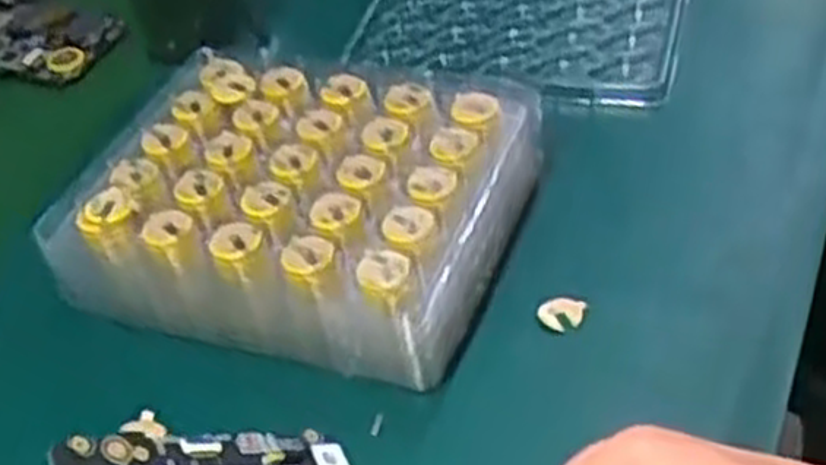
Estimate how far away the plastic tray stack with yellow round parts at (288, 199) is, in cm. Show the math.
Edge pixels: (66, 189), (490, 288)
Physical span: about 18.5 cm
Span in the image = sqrt((490 - 66)^2 + (288 - 189)^2) = 435 px
Focal length: about 1140 px
Distance = focal length * physical span / span in the image = 1140 * 18.5 / 435 = 48.5 cm
